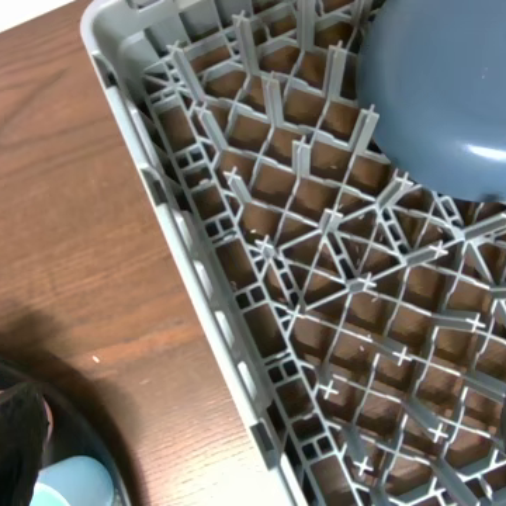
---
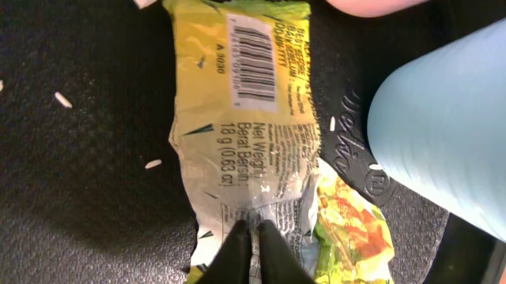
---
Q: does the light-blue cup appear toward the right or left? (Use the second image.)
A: right
